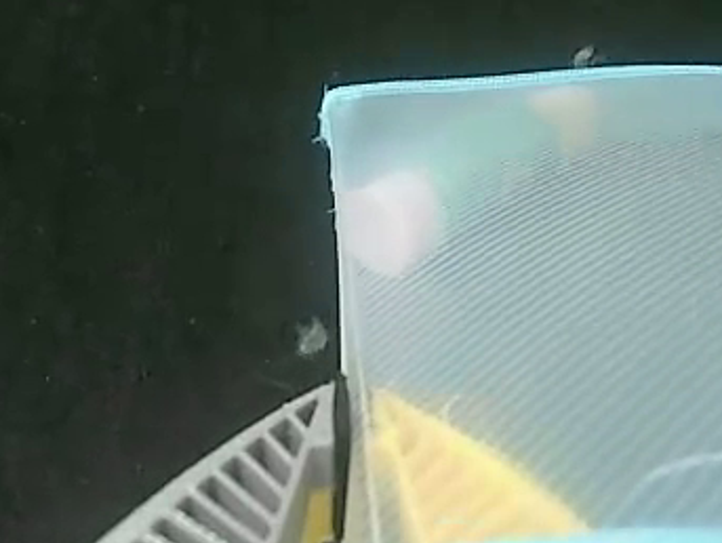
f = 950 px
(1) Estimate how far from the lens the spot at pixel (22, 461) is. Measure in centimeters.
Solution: 27.1
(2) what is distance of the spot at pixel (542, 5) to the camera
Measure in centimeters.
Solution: 27.6
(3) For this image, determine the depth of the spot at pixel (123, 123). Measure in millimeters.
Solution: 276
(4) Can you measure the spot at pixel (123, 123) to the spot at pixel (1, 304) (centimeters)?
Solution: 6.0
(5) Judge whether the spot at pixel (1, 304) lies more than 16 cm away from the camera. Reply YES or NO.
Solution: YES
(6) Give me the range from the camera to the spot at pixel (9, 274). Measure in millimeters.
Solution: 275
